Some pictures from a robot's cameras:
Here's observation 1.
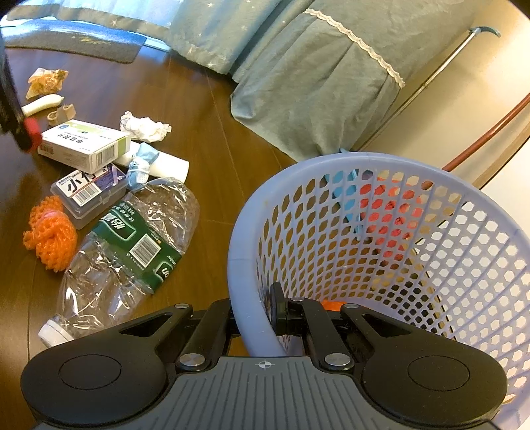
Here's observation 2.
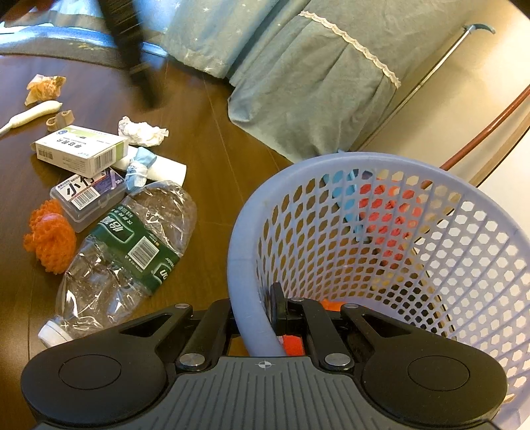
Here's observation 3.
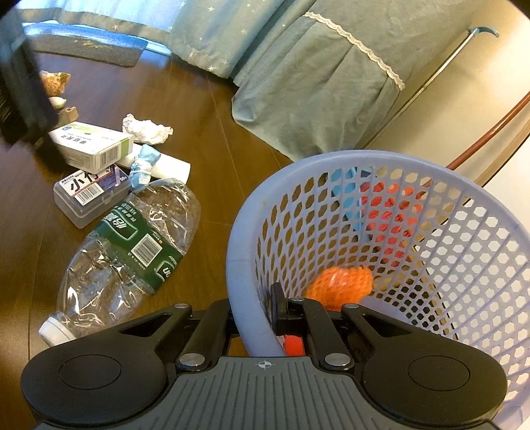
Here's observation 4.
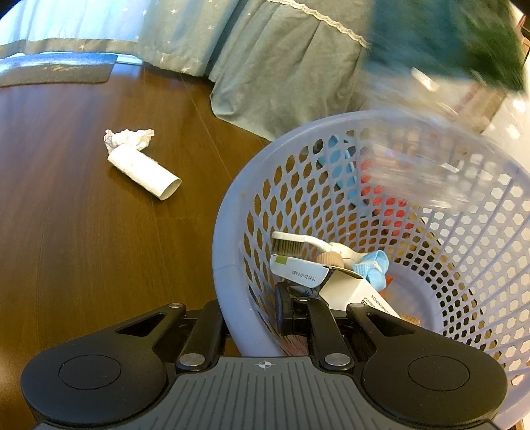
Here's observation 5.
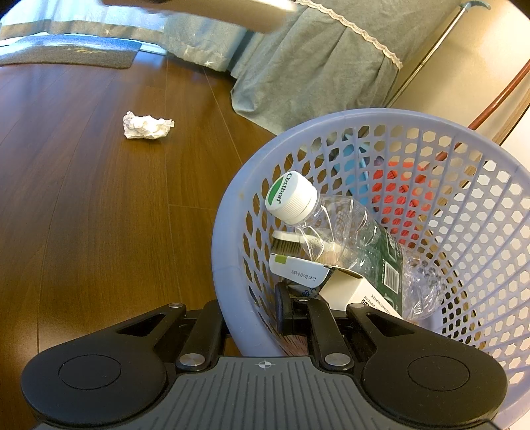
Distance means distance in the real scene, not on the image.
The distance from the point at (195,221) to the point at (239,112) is 0.43m.
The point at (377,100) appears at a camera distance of 0.58m.
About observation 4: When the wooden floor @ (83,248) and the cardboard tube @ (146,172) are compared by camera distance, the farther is the cardboard tube.
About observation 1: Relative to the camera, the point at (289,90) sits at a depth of 0.57m.
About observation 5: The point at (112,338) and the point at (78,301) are 0.16m apart.
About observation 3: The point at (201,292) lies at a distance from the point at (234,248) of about 0.17m.
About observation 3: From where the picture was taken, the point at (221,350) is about 0.06m away.
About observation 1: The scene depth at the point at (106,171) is 0.23m.
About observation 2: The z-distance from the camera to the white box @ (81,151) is 0.21m.
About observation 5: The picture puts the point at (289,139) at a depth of 0.15m.
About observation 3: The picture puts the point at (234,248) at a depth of 0.10m.
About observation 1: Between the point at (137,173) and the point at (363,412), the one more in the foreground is the point at (363,412).
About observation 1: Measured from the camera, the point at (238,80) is 0.73m away.
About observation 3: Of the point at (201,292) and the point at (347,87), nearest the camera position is the point at (201,292).
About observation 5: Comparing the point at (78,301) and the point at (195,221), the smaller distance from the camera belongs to the point at (78,301).
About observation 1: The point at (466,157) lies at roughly 0.53m from the camera.
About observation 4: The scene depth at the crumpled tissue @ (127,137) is 0.32m.
